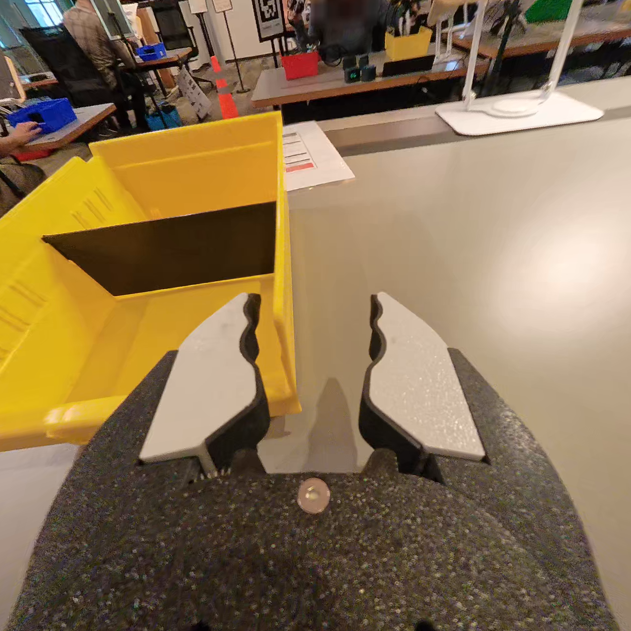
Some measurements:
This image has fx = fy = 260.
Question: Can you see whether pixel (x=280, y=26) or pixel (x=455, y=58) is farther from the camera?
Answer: pixel (x=280, y=26)

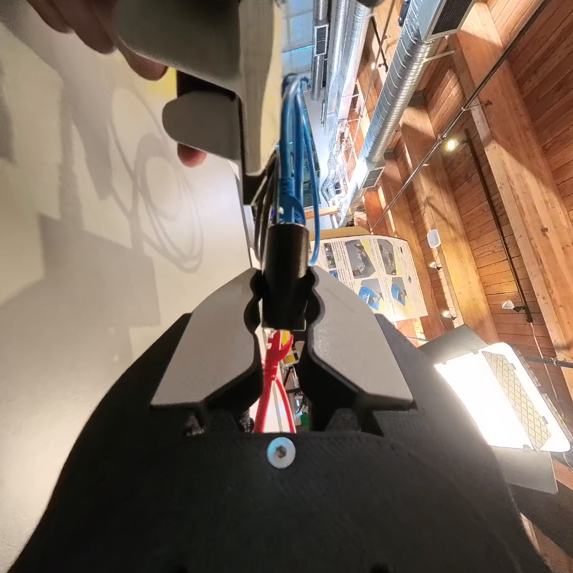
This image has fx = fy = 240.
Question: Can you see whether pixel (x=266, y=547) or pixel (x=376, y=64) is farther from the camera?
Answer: pixel (x=376, y=64)

